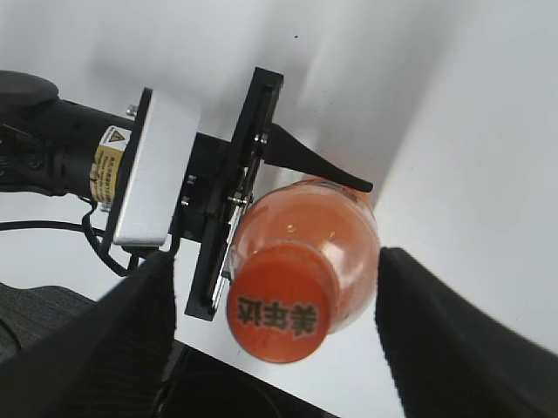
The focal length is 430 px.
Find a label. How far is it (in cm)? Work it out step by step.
Location: (111, 148)
Endpoints: (97, 201), (117, 127)
Apparent size = √((117 − 97)² + (201 − 127)²) = 77 px
Real size ≈ 4.7 cm
Depth = focal length × real size / apparent size = 430 × 4.7 / 77 = 26.2 cm
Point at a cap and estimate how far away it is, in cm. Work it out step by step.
Location: (280, 300)
Endpoints: (274, 361), (285, 243)
Apparent size = √((285 − 274)² + (361 − 243)²) = 119 px
Real size ≈ 3.1 cm
Depth = focal length × real size / apparent size = 430 × 3.1 / 119 = 11.2 cm
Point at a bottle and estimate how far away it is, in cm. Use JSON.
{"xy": [305, 248], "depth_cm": 12.2}
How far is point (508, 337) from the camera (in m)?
0.076
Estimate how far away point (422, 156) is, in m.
0.329
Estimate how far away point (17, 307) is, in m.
1.313
